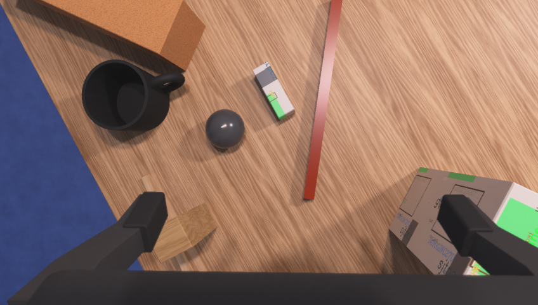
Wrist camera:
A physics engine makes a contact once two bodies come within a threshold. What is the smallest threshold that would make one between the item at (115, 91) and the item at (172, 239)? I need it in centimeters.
10.3
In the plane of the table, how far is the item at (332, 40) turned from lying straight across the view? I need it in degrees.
82
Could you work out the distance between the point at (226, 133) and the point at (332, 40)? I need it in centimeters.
14.8
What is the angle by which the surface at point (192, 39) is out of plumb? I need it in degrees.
0
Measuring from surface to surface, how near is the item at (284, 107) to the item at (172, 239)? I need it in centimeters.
12.9
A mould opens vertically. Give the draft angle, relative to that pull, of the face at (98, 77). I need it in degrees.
1
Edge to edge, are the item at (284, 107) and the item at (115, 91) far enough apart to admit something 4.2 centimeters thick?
yes
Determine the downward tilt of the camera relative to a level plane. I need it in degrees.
83
